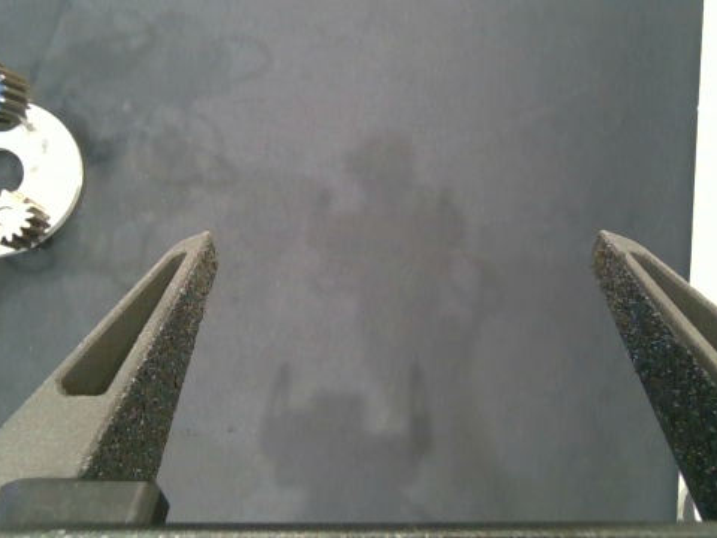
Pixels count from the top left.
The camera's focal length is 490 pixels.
- Camera distance of the spot at pixel column 333, row 166?
- 429 mm
- Depth order question: does the spot at pixel column 318, row 410 come after the spot at pixel column 48, row 396 going away from the camera? (Y/N)
- Y
- How far back from the lens is the spot at pixel column 242, row 477?
- 374 mm
- What's the depth to the spot at pixel column 677, row 239?
- 441 mm
- Are the camera and the spot at pixel column 502, row 438 separated by more than 200 mm? (Y/N)
- Y
